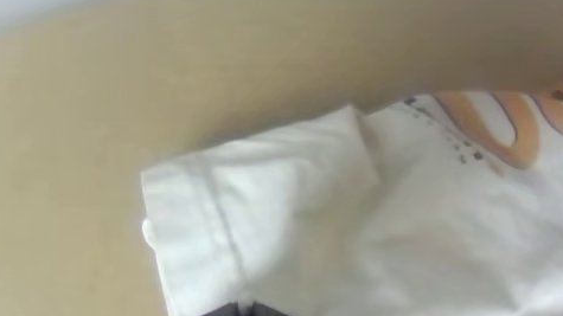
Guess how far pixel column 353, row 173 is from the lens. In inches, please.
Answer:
8.3 inches
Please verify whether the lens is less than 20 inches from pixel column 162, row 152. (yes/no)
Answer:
Yes
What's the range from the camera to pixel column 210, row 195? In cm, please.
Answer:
20.4 centimetres
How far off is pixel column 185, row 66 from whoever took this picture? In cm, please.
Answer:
28.5 centimetres
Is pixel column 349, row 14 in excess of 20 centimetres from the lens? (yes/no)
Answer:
Yes
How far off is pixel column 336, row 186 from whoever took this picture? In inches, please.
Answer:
8.1 inches
